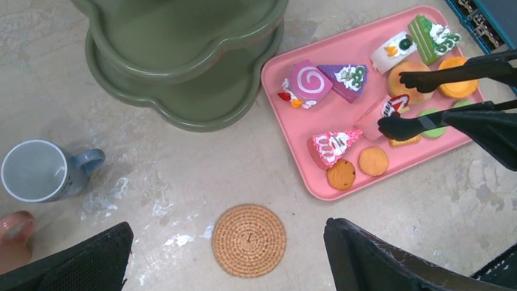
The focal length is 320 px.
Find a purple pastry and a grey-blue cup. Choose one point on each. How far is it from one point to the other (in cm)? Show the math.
Purple pastry: at (346, 75), depth ≈ 44.1 cm
Grey-blue cup: at (45, 174), depth ≈ 40.4 cm
Gap in the image plane ≈ 41.2 cm
Depth gap = 44.1 - 40.4 = 3.7 cm
Straight-line distance = sqrt(gap in the image plane^2 + depth gap^2) = sqrt(41.2^2 + 3.7^2) = 41.4 cm
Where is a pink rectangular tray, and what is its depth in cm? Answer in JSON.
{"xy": [333, 115], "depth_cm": 47.2}
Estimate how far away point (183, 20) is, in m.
0.33
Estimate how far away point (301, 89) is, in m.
0.44
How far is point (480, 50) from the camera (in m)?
0.50
